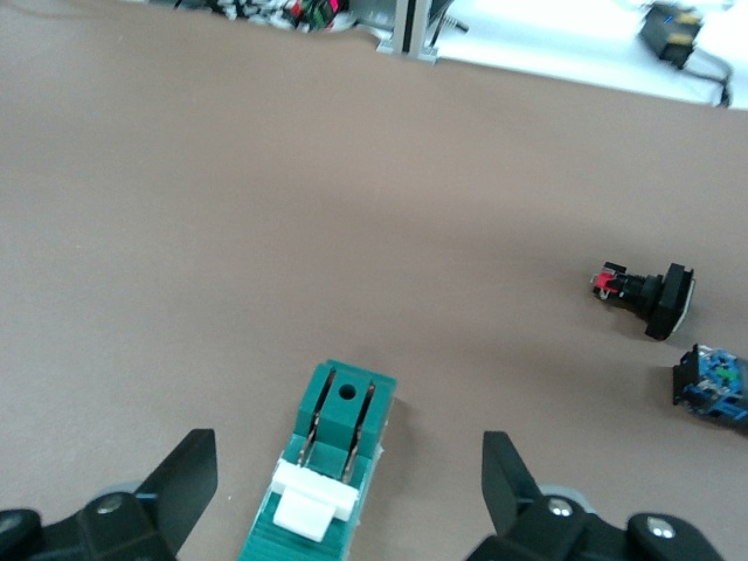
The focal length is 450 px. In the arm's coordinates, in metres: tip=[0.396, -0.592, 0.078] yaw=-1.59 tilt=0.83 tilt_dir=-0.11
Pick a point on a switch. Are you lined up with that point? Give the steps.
Switch: at (325, 468)
Where the gripper would land if lowered vertically: (345, 495)
Offset right in the image ≈ -0.009 m
Offset up in the image ≈ 0.016 m
Image right, in the arm's axes = (cos(yaw), sin(yaw)) = (cos(-1.59), sin(-1.59)) = (-0.019, -1.000)
Image up, in the arm's axes = (-sin(yaw), cos(yaw)) = (1.000, -0.019)
Move = offset right · image right + offset up · image up = -0.009 · (-0.019, -1.000) + 0.016 · (1.000, -0.019) = (0.016, 0.009) m
New position = tip + move = (0.396, -0.592) + (0.016, 0.009) = (0.412, -0.583) m
Length of the move = √(0.016² + 0.009²) = 0.018 m
Lined up (within 0.02 m)? 0.018 < 0.02, so yes
